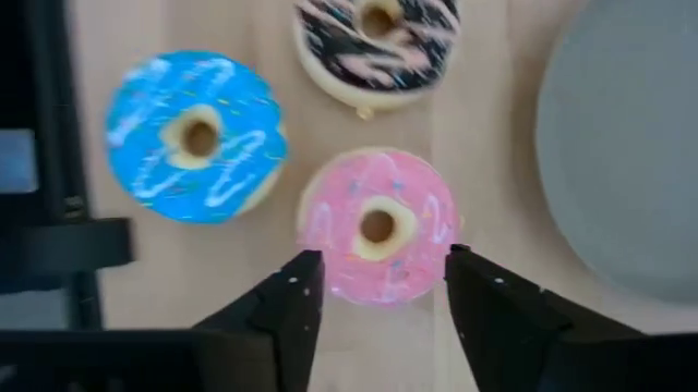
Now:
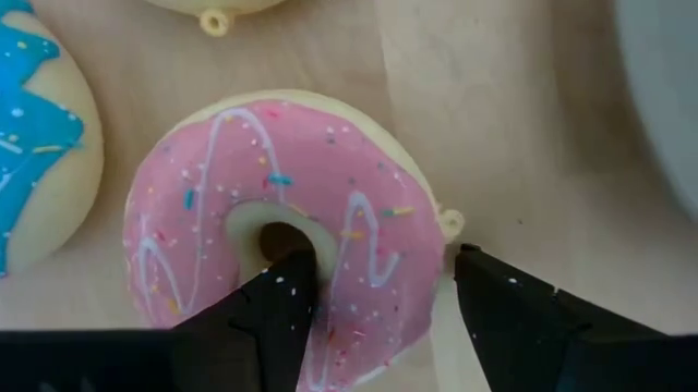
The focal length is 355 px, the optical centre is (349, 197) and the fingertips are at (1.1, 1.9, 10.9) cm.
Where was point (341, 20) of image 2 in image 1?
[414, 117]
